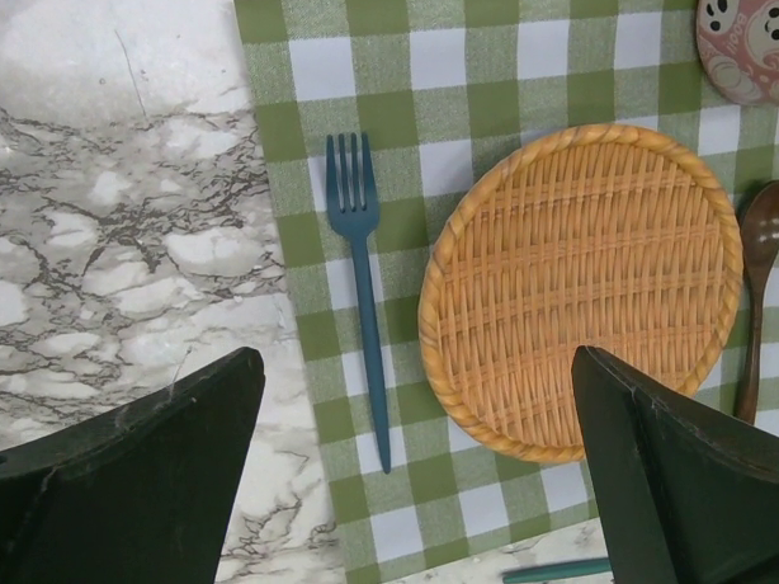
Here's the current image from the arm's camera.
(1) Scanning the photo from the right edge inward, does the brown wooden spoon at pixel (764, 220) show up earlier than the fork at pixel (353, 207)?
Solution: Yes
(2) Which of the fork at pixel (353, 207) or the brown wooden spoon at pixel (764, 220) would come nearer the other if slid leftward in the camera's view?
Solution: The brown wooden spoon
